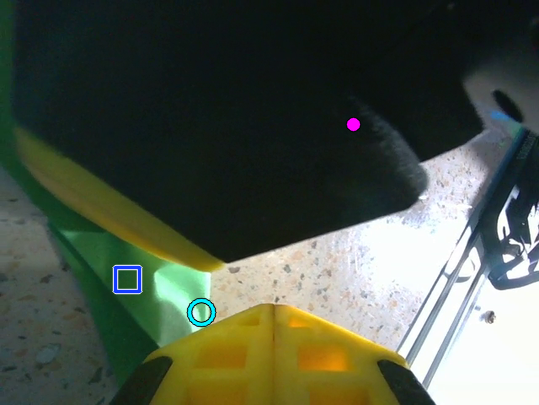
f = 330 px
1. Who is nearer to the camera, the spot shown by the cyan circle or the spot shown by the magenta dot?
the spot shown by the magenta dot
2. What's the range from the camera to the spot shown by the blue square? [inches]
around 3 inches
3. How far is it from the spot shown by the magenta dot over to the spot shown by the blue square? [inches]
around 3 inches
